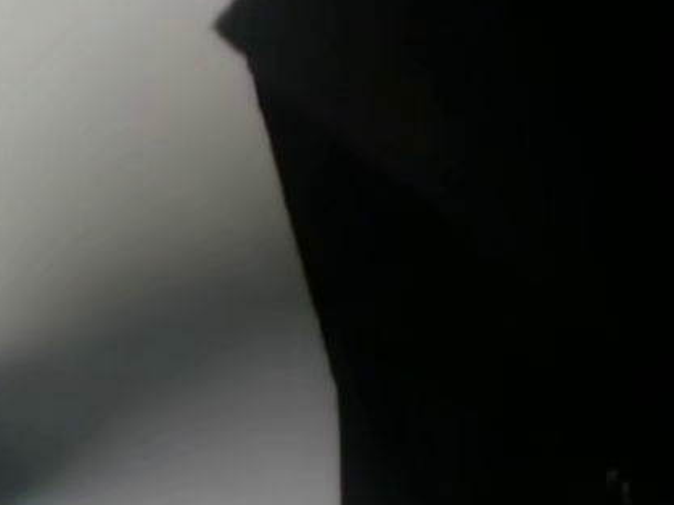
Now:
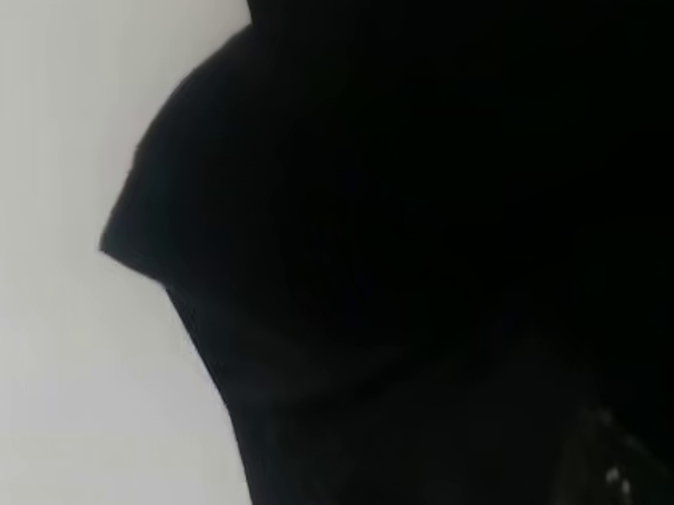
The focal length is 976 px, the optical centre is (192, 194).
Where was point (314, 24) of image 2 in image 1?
out of view
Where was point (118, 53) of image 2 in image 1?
out of view
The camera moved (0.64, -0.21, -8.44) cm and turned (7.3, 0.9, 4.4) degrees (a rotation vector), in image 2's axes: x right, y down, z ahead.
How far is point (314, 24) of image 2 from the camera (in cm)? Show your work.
Match in image 1: out of view, so can't triangulate
Depth: about 17.9 cm
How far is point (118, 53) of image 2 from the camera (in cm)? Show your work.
Match in image 1: out of view, so can't triangulate
Depth: about 17.6 cm
